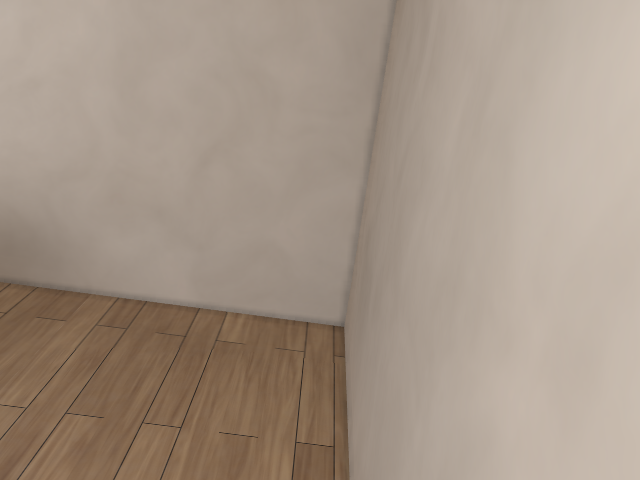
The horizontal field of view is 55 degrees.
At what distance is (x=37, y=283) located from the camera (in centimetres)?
291.8

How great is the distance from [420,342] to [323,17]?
179.1 centimetres

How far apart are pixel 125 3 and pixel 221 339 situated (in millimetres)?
1467

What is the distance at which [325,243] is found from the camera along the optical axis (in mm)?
2824

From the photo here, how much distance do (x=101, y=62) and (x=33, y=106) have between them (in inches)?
14.50

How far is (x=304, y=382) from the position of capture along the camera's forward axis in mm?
2430

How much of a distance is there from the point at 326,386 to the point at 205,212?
96.7cm

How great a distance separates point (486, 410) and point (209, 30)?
7.309 ft

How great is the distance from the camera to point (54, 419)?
6.598ft

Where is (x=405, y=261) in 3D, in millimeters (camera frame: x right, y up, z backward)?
(197, -50, -1410)

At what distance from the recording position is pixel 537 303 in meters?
0.59

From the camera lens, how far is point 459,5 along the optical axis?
117.7 centimetres

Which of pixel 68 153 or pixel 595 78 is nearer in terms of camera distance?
pixel 595 78

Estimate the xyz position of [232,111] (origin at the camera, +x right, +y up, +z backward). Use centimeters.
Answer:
(-37.9, 55.7, -264.7)

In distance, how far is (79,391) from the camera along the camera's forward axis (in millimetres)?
2175

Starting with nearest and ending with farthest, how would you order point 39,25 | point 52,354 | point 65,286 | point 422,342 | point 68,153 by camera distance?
point 422,342 → point 52,354 → point 39,25 → point 68,153 → point 65,286

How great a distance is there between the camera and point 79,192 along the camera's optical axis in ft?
9.10

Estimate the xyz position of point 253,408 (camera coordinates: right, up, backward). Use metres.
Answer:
(-0.241, -0.612, -2.217)

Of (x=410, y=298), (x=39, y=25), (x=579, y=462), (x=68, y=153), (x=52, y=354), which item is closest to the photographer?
(x=579, y=462)

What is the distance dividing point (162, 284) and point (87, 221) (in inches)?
17.62

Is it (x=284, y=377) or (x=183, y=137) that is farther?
(x=183, y=137)

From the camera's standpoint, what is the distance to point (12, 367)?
226.1cm

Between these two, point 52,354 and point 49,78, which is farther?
point 49,78
